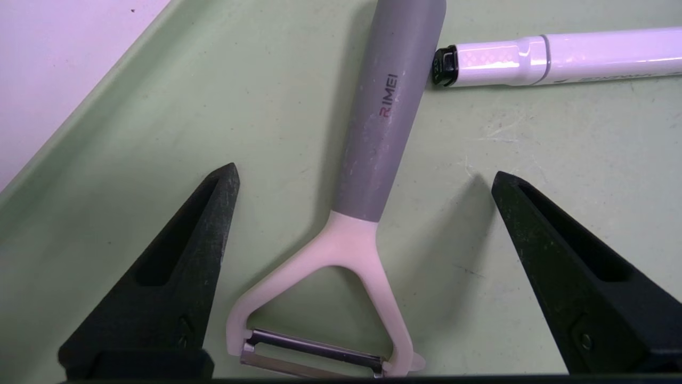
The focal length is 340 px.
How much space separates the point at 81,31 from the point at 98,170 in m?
0.053

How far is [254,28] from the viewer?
12.8cm

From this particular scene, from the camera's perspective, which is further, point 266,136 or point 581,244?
point 266,136

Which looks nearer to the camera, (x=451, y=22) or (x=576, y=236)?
(x=576, y=236)

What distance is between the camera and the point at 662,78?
0.443ft

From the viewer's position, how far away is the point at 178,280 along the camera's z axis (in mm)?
74

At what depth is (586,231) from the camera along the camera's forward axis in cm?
8.7

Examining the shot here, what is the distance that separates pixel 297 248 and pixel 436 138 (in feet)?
0.218

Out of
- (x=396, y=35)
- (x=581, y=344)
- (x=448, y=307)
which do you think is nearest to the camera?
(x=581, y=344)

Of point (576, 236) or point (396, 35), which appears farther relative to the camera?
point (396, 35)

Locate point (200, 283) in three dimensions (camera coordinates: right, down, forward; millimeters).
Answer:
(-35, 22, 85)

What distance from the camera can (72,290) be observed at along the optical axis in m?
0.123

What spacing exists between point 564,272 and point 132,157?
141 mm

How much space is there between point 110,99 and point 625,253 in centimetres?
20.2

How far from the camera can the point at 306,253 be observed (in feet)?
0.386

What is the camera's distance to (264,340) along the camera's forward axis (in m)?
0.123

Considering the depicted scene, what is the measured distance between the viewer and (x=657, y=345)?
0.061m

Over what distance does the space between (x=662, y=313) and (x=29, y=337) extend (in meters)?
0.185

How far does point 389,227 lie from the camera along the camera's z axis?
129 millimetres

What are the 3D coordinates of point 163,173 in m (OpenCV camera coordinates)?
(-0.065, -0.008, 0.125)

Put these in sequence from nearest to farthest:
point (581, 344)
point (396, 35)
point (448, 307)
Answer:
point (581, 344) → point (396, 35) → point (448, 307)

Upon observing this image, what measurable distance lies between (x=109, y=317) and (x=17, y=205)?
0.087 m

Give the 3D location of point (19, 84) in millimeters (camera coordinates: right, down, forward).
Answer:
(-119, -41, 126)
